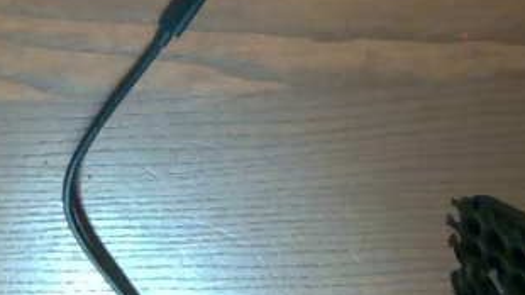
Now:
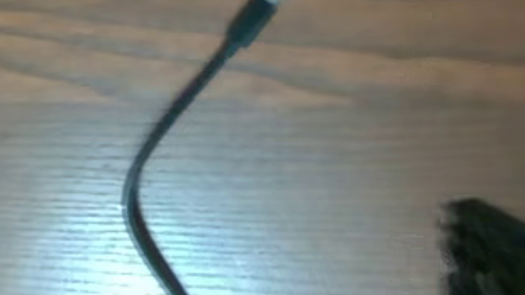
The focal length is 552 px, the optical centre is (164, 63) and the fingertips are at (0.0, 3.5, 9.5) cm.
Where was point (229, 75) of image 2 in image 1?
[164, 64]
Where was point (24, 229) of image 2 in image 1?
out of view
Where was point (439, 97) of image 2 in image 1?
[369, 78]
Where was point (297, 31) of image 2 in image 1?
[228, 18]
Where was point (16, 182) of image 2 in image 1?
out of view
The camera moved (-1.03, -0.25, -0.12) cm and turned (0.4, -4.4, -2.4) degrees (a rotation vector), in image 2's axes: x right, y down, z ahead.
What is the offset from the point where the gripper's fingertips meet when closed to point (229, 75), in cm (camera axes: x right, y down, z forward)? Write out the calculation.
In image 1: (164, 64)
Lens distortion: small
Without the rotation = (164, 64) rotated by (-0.4, 4.4, 2.4) degrees = (206, 69)
Parallax in x = 206 - 229 = -23 px
Pixels from centre = 206 - 164 = 42 px
Depth = (focal length * move right - pixels from centre * move ahead) / parallax = (552 * (-1.03) - 42 * (-0.12)) / (-23) = (-568.56 - (-5.04)) / (-23) = -563.52 / (-23) = 24.5 cm
Right of the camera = (x - centre x) * depth / focal length = (229 - 164) * 24.5 / 552 = 2.9 cm
Down from the camera = (y - centre y) * depth / focal length = (75 - 63) * 24.5 / 552 = 0.5 cm
From the fingertips = (right, down, depth) - fingertips = (2.9, 0.5, 24.5) - (0.0, 3.5, 9.5) = (2.9, -3.0, 15.0) cm
Between the fingers? no
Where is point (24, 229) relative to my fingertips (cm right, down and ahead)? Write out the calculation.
In image 1: out of view, so can't triangulate
Depth ≈ 26.7 cm
Right of the camera = (x - centre x) * depth / focal length = (24 - 164) * 26.7 / 552 = -6.8 cm
Down from the camera = (y - centre y) * depth / focal length = (229 - 63) * 26.7 / 552 = 8.0 cm
From the fingertips = (right, down, depth) - fingertips = (-6.8, 8.0, 26.7) - (0.0, 3.5, 9.5) = (-6.8, 4.5, 17.2) cm
Between the fingers? no
